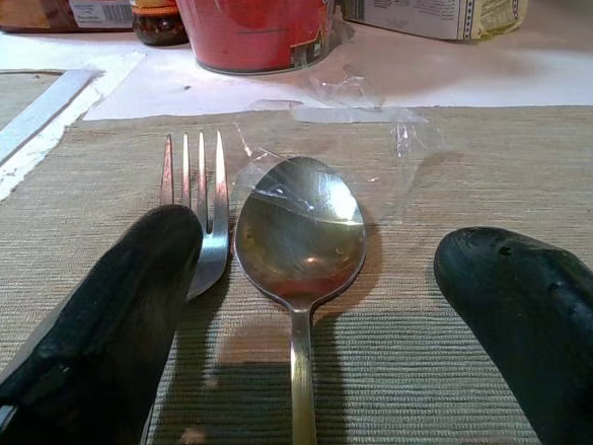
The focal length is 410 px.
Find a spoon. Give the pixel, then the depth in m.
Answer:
[299,231], 0.132 m

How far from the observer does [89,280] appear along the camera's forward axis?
0.07 metres

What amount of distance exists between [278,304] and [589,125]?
0.586 feet

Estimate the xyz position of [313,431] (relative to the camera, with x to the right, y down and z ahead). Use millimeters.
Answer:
(4, 46, 91)

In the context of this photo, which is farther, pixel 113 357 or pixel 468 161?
pixel 468 161

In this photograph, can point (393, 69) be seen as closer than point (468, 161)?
No

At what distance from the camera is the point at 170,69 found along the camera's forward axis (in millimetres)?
301

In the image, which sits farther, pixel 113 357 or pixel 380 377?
pixel 380 377

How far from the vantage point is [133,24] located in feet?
1.17

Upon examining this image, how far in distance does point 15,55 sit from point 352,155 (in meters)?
0.34

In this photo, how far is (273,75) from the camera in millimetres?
281

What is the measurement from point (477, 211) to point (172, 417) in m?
0.12

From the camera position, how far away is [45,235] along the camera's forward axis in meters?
0.15

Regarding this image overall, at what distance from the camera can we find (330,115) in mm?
221

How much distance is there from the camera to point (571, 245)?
5.23 inches

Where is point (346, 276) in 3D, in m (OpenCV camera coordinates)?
(0.015, 0.016, 0.123)

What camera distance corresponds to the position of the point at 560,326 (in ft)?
0.22

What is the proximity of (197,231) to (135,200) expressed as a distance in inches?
3.06

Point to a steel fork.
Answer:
(199, 209)
